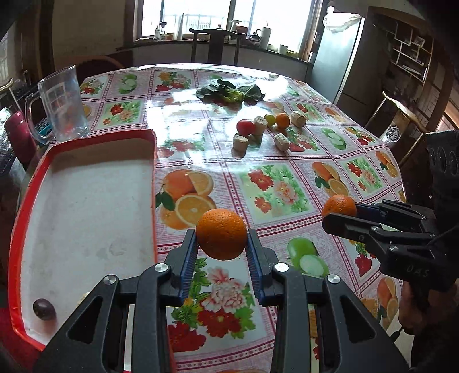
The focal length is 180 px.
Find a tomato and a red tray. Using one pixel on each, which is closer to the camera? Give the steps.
Tomato: pixel (245, 126), depth ≈ 30.0 cm
Red tray: pixel (85, 200), depth ≈ 18.2 cm
Compare the depths: 18.2 < 30.0
Answer: red tray
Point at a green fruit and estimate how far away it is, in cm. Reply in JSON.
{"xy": [269, 117], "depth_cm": 34.6}
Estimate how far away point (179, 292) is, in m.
0.068
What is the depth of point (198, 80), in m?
0.427
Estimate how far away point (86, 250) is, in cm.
14.5
